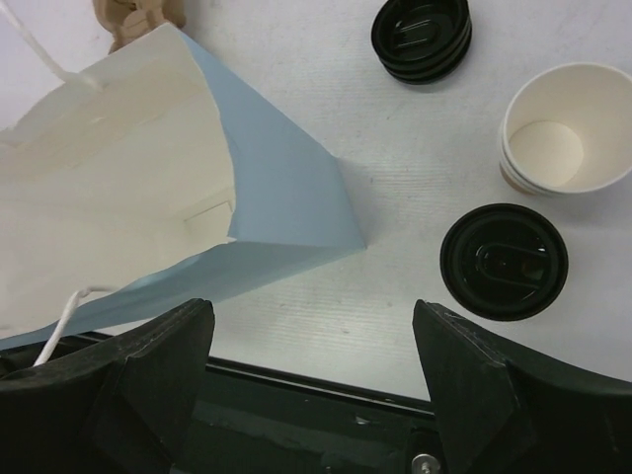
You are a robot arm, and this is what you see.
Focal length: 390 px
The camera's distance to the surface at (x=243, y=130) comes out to 0.200 m.
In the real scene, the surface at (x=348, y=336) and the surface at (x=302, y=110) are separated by 0.259 m, point to point.
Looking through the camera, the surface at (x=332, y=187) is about 0.370 m away.
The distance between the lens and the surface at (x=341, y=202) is 0.385 m.
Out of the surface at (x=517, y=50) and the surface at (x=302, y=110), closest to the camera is the surface at (x=517, y=50).
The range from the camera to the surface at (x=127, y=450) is 0.080 m.
